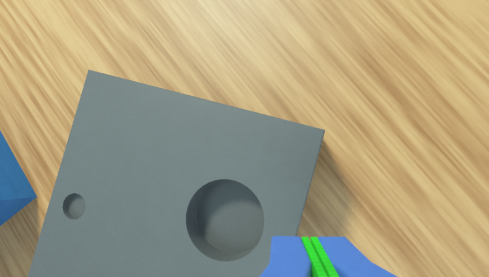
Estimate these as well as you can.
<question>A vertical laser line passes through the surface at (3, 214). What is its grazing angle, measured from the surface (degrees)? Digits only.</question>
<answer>0</answer>
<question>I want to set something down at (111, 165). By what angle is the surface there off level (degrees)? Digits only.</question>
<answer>0</answer>
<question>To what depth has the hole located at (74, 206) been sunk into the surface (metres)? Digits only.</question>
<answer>0.004</answer>
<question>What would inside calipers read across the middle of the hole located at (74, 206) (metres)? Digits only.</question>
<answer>0.013</answer>
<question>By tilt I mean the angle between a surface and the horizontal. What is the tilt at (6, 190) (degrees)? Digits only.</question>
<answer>90</answer>
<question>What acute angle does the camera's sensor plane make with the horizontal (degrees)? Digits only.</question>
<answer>13</answer>
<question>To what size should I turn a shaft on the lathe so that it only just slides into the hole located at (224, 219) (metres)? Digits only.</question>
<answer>0.038</answer>
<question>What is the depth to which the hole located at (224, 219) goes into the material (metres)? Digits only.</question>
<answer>0.016</answer>
